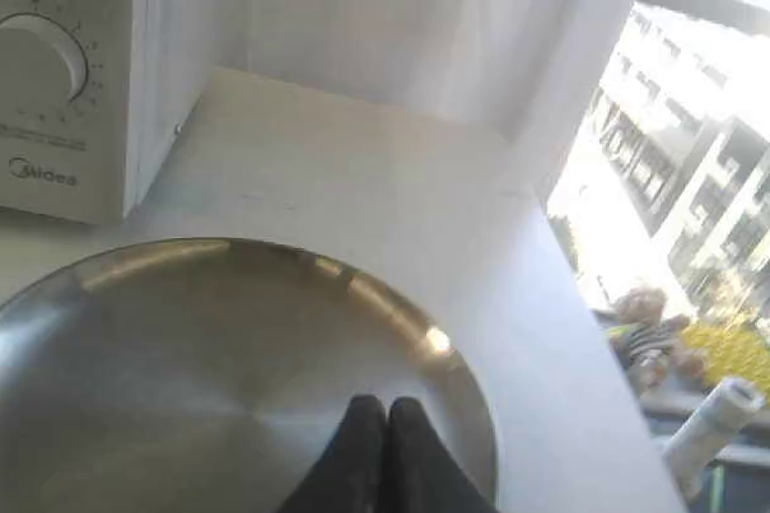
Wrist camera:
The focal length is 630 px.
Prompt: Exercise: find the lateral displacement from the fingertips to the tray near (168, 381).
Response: left 10.5 cm

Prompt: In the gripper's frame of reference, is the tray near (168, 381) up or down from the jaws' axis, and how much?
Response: down 8.5 cm

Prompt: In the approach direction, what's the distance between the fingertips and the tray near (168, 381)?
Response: 17.8 cm

